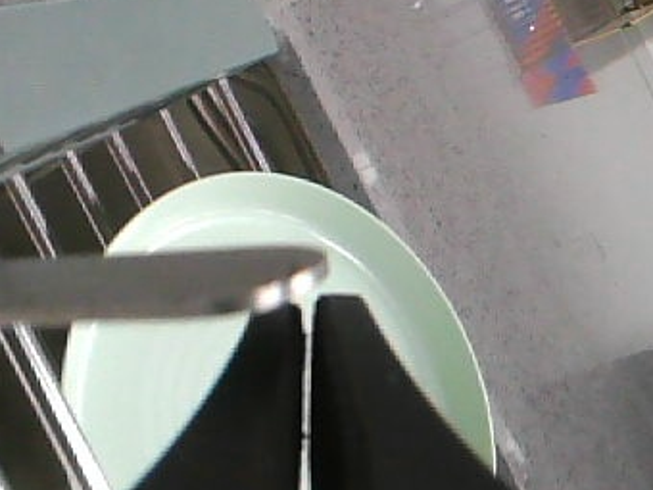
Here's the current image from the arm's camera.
| the spot at (454, 216) depth | 0.55 m |
| 3D distance between the spot at (454, 216) and the spot at (123, 52) | 0.29 m |
| front-most of the spot at (98, 306), the spot at (123, 52) | the spot at (98, 306) |
| Distance (the spot at (98, 306), the spot at (118, 29)) | 0.19 m |
| the spot at (423, 429) ↔ the spot at (337, 225) distance | 0.33 m |
| shallower of the spot at (118, 29) and the spot at (337, 225) | the spot at (118, 29) |
| the spot at (509, 208) distance to camera | 0.65 m |
| the spot at (423, 429) depth (from camera) | 0.09 m |
